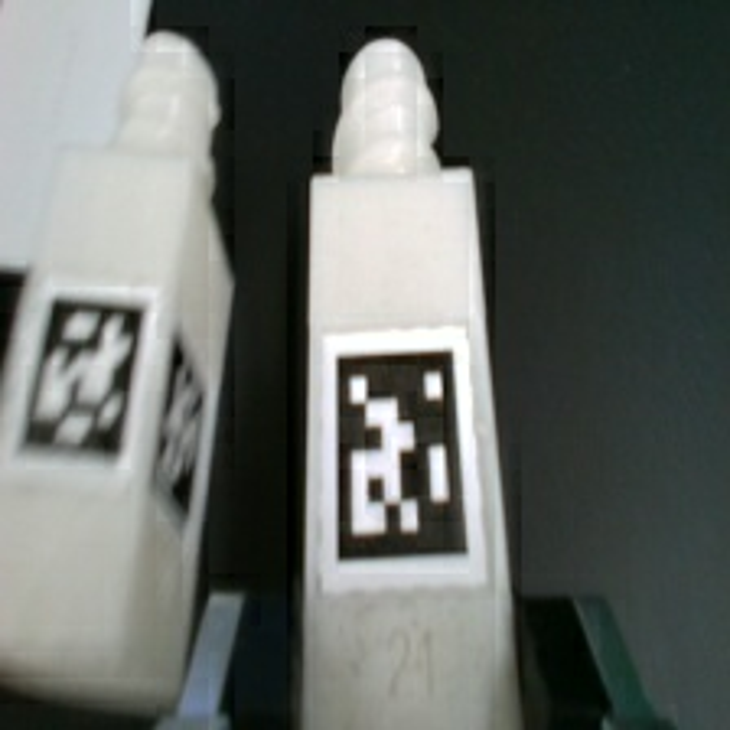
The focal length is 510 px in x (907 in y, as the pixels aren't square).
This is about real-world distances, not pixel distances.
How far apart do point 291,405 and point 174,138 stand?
0.044 metres

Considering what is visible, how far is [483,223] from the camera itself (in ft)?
0.457

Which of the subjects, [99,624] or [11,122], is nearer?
[99,624]

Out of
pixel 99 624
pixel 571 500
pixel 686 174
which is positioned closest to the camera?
pixel 99 624

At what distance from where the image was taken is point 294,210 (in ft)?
0.463

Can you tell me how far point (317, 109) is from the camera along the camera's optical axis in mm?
150

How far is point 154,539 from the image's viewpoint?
97 mm

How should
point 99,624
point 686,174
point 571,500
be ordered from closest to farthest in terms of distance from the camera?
point 99,624
point 571,500
point 686,174

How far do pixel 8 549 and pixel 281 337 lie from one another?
62 mm

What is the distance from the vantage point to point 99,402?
95mm

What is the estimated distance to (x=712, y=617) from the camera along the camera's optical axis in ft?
0.371

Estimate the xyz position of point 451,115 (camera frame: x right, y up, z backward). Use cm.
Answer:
(2.3, 4.0, -14.9)

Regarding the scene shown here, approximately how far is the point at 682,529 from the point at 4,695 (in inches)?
5.96

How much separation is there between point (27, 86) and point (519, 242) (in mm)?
145

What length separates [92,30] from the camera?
0.158 m

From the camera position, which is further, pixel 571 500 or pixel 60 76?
pixel 60 76

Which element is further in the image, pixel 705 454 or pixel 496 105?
pixel 496 105

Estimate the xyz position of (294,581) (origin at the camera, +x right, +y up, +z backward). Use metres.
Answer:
(-0.017, -0.028, -0.115)

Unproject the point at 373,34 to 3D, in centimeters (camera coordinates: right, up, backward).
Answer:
(0.1, 5.6, -15.8)

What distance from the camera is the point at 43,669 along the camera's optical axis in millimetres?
86

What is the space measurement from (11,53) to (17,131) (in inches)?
0.75

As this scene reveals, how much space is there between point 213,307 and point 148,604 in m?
0.042

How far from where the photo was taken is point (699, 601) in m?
0.114
